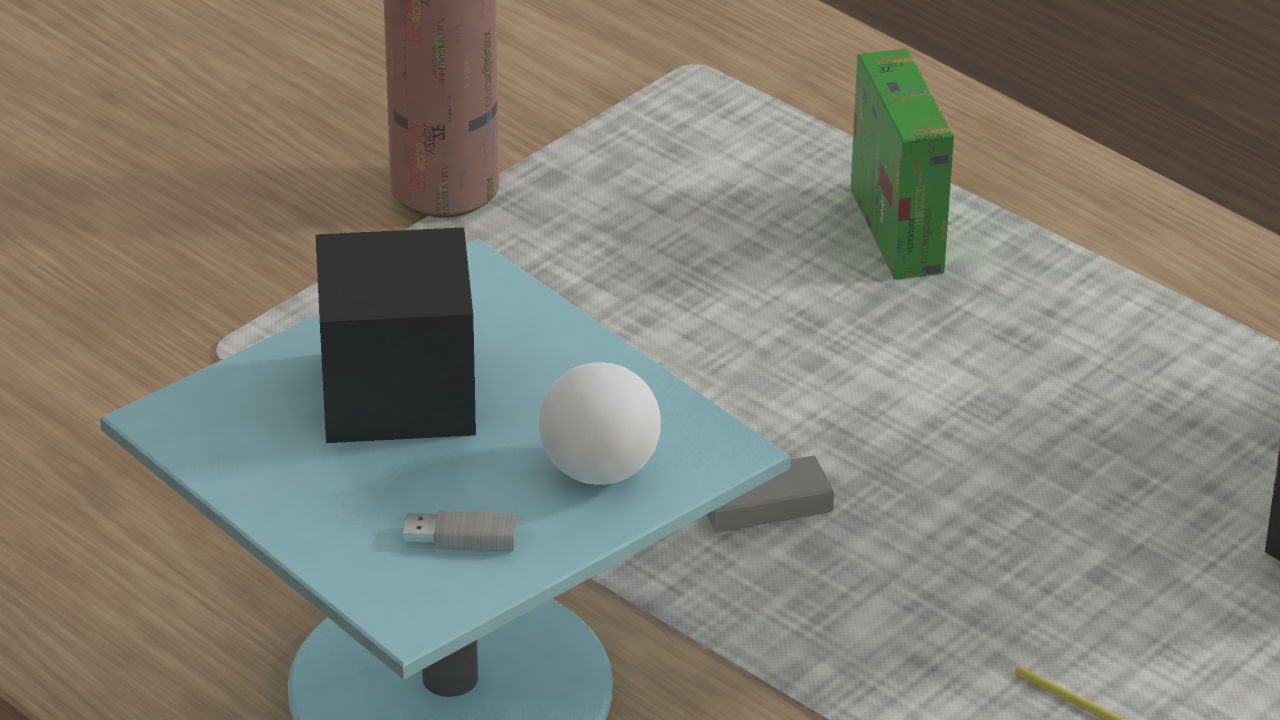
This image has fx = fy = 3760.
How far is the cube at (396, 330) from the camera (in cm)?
148.9
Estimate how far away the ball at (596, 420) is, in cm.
142.9
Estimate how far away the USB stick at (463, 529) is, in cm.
144.4
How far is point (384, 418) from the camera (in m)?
1.464
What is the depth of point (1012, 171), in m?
1.867
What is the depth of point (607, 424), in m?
1.418
